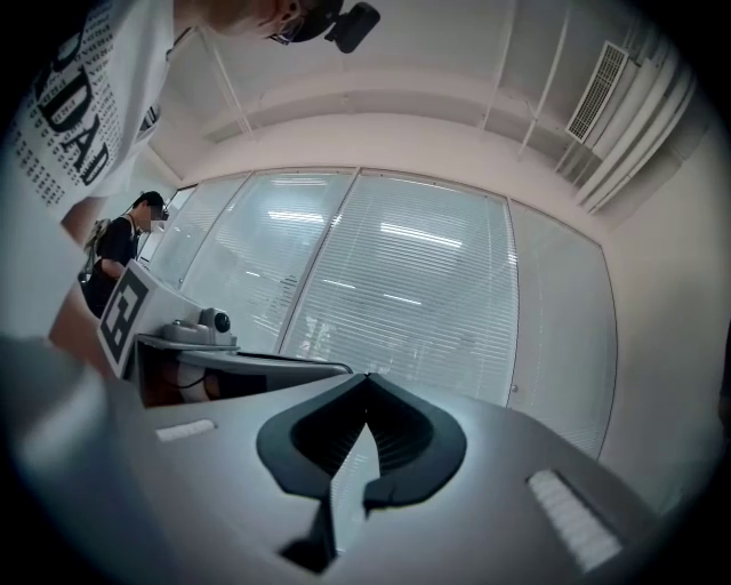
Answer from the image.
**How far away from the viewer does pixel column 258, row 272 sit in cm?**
Around 93.2 centimetres

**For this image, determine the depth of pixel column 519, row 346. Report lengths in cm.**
Around 66.2 centimetres

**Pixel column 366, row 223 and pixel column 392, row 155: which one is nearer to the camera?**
Pixel column 366, row 223

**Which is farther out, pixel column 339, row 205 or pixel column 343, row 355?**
Pixel column 339, row 205

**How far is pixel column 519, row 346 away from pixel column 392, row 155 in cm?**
Around 149.0 centimetres

